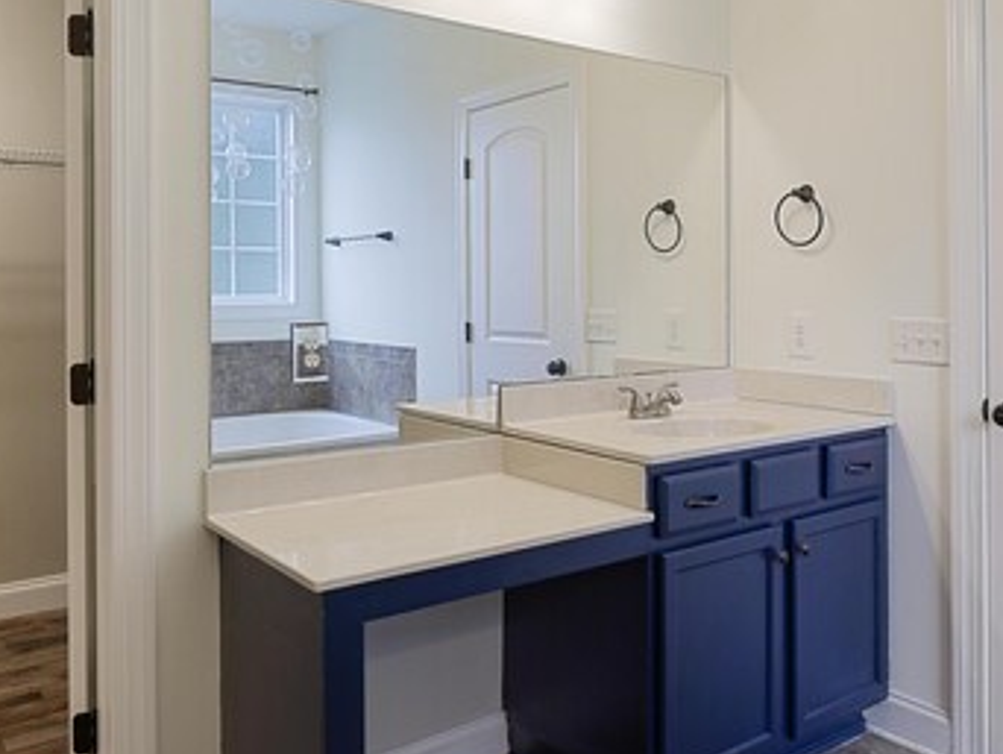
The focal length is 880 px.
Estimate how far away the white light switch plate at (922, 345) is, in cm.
248.0
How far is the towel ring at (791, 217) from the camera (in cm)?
275.8
